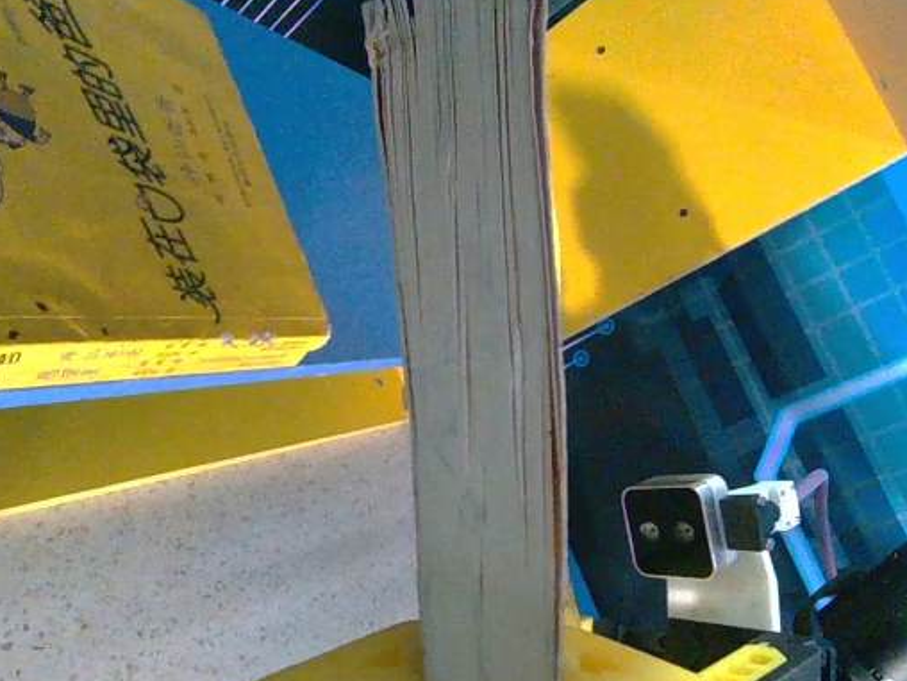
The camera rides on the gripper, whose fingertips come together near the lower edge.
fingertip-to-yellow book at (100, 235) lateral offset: Left 11.0 centimetres
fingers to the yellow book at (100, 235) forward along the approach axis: 12.5 centimetres
